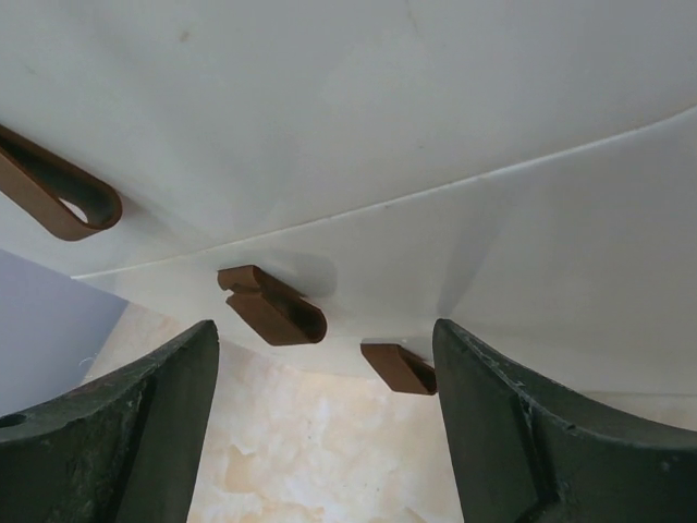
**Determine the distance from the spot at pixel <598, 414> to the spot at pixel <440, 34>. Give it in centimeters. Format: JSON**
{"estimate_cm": 6.5}

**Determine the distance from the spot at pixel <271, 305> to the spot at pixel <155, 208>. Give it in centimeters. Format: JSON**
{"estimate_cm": 4.4}

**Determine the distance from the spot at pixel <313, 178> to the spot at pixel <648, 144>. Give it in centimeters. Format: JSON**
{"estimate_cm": 5.9}

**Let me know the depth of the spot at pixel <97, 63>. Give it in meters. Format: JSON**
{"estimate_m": 0.081}

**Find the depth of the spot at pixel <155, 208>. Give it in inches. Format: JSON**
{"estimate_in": 4.9}

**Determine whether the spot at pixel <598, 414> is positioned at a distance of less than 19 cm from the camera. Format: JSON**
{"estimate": true}

